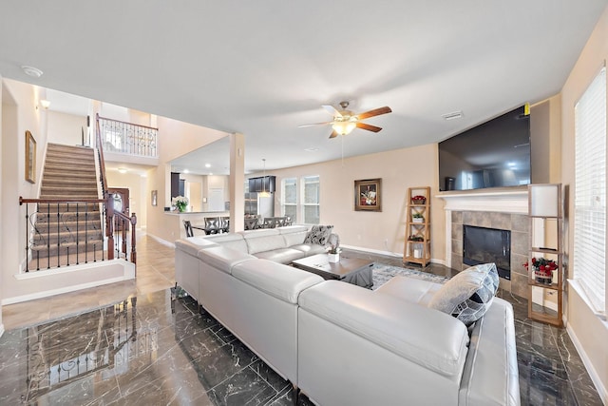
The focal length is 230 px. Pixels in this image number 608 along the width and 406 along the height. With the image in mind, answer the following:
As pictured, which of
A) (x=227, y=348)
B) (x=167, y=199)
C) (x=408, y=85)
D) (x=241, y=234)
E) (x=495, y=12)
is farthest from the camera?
(x=167, y=199)

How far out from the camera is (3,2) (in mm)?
1472

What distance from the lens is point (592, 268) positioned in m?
1.94

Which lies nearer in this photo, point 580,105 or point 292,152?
point 580,105

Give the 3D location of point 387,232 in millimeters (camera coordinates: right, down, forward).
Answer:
(2013, 713, 5688)

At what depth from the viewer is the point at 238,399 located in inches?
61.1

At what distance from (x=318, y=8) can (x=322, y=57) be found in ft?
1.72

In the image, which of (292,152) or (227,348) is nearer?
(227,348)

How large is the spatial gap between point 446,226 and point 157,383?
16.5ft

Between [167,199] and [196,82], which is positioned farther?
[167,199]

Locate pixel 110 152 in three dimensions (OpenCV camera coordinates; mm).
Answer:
(-5316, -1384, 6457)

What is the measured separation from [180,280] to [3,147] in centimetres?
276

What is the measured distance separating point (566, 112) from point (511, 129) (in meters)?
0.69

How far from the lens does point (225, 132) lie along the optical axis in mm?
4367

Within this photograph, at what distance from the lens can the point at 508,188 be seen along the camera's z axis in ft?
11.4

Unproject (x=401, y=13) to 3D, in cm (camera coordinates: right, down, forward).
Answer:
(64, -124, 154)

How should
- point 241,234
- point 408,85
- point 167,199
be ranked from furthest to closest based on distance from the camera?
point 167,199 > point 241,234 > point 408,85

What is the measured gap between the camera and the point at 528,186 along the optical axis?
2.65 meters

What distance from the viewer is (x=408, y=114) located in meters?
3.30

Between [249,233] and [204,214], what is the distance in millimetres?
3045

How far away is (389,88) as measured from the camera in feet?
8.39

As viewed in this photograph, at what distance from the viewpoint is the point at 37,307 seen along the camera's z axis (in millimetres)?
2826

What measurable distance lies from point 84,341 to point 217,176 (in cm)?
933
